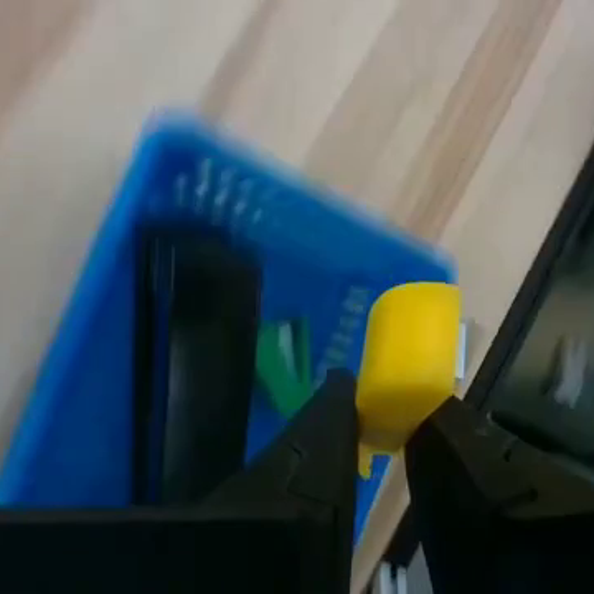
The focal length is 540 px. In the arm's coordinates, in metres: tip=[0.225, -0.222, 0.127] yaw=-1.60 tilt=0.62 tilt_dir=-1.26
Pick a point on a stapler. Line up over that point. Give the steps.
Stapler: at (192, 388)
Going straight down, the gripper lands at: (235, 332)
Offset right in the picture ≈ -0.015 m
Offset up in the picture ≈ -0.016 m
Picture right, in the arm's axes = (cos(yaw), sin(yaw)) = (cos(-1.60), sin(-1.60)) = (-0.029, -1.000)
Picture up, in the arm's axes = (-sin(yaw), cos(yaw)) = (1.000, -0.029)
Move = offset right × picture right + offset up × picture up = -0.015 × (-0.029, -1.000) + (-0.016) × (1.000, -0.029) = (-0.016, 0.015) m
Goal = tip + move = (0.225, -0.222) + (-0.016, 0.015) = (0.209, -0.207) m
Length of the move = √((-0.016)² + 0.015²) = 0.022 m
Lined up to begin with (within 0.02 m)? 0.022 ≥ 0.02, so no
